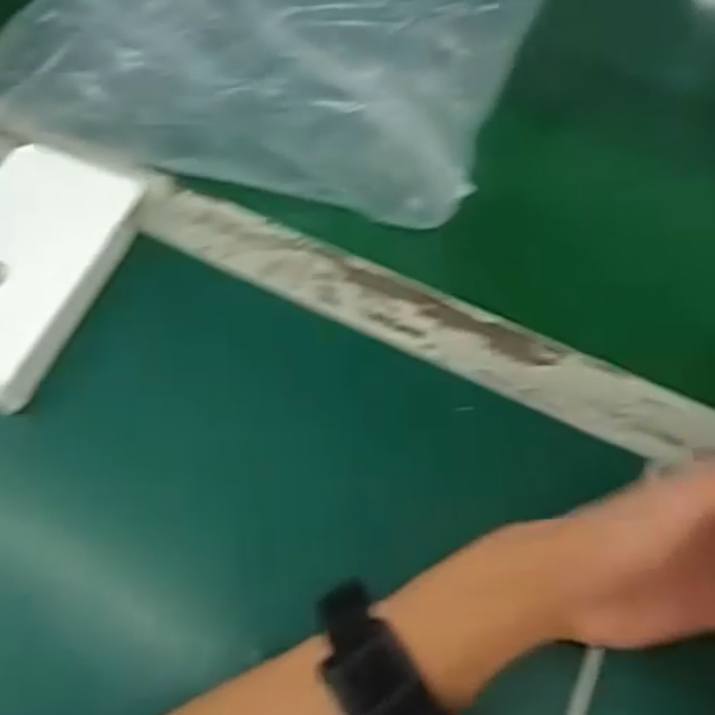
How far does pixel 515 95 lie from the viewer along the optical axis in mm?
652

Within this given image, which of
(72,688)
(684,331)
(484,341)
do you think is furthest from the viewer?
(72,688)

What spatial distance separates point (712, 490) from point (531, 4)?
0.312 metres

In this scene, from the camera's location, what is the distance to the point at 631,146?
629 millimetres

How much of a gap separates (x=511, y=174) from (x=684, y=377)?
20.6 centimetres

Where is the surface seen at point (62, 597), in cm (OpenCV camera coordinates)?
(-26.8, 21.0, 79.4)

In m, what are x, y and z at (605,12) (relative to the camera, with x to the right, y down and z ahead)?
(0.275, -0.381, 0.857)

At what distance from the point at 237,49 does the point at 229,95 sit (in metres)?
0.029

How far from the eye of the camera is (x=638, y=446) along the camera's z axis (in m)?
0.461

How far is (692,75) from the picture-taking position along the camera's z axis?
0.812 m

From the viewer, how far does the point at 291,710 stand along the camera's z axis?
0.374 meters

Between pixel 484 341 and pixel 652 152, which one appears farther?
pixel 652 152

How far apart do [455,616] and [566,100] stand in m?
0.427

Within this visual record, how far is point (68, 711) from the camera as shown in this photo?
809 mm

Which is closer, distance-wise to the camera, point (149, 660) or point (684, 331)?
point (684, 331)

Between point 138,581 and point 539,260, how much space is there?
0.485m

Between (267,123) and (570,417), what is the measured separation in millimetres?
250

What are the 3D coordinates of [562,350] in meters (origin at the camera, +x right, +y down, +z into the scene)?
(0.119, -0.008, 0.484)

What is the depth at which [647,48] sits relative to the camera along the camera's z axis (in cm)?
85.4

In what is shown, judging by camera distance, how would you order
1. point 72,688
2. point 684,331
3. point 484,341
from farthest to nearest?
1. point 72,688
2. point 684,331
3. point 484,341

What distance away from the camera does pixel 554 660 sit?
419 mm

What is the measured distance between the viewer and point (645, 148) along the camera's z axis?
2.051ft
